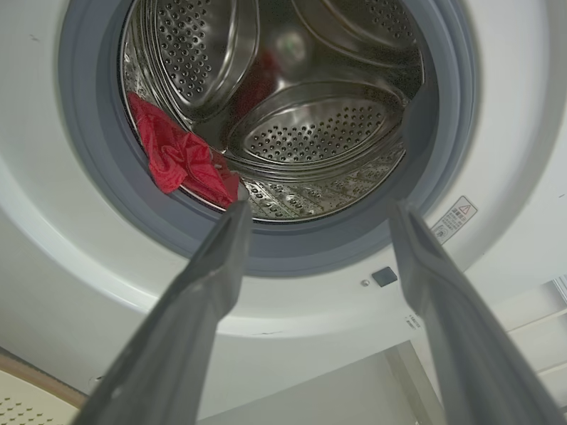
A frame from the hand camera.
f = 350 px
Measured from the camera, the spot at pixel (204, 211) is 42.7 centimeters away.
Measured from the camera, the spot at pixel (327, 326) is 41.3 centimeters away.
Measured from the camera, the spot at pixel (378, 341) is 41.8 centimeters away.
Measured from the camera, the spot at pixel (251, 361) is 45.2 centimeters away.
